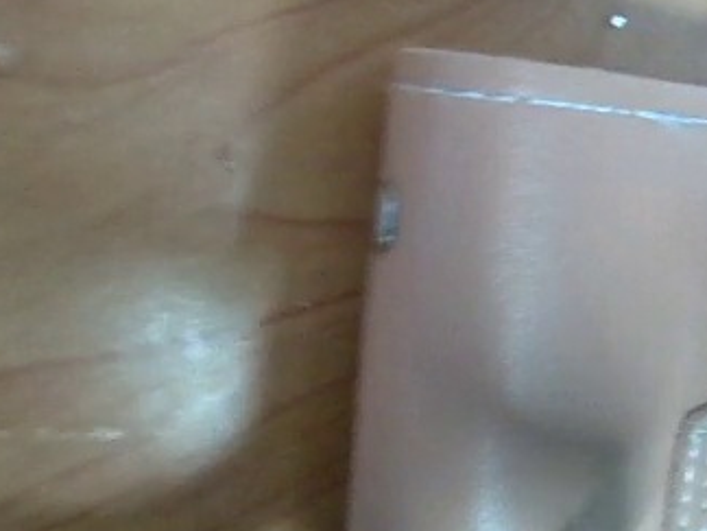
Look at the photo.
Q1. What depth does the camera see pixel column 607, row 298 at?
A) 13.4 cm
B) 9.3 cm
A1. B

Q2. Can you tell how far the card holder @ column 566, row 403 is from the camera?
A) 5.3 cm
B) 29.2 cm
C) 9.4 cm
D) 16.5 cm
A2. C

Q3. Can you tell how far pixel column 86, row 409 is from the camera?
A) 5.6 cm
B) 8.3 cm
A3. B

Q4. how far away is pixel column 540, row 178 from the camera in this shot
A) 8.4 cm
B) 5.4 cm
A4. A

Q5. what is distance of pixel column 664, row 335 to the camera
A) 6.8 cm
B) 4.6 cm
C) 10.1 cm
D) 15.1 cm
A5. C

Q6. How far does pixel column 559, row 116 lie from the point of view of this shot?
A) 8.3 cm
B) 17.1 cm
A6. A

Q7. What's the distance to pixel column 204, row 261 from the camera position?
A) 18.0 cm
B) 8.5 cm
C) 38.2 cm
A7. B

